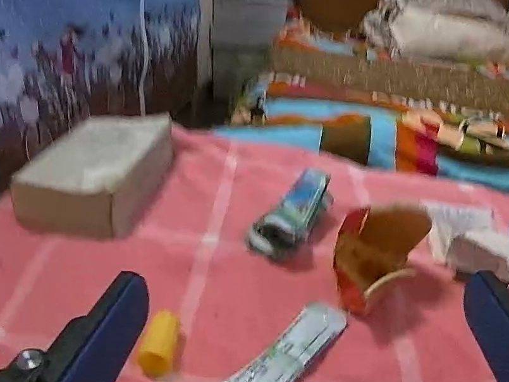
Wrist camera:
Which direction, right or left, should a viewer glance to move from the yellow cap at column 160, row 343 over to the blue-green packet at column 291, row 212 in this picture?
Right.
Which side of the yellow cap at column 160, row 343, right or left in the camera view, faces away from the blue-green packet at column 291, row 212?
Left.
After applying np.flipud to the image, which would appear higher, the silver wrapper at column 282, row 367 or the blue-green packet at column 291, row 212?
The silver wrapper.
